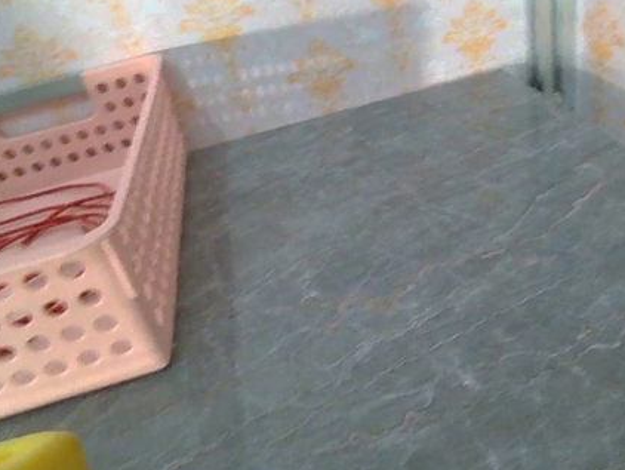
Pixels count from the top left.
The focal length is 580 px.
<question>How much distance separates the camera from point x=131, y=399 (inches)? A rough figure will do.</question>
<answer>11</answer>
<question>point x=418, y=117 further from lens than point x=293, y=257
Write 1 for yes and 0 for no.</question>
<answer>1</answer>
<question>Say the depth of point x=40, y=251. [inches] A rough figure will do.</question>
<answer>9</answer>
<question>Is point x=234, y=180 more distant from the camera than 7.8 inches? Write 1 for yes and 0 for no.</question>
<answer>1</answer>
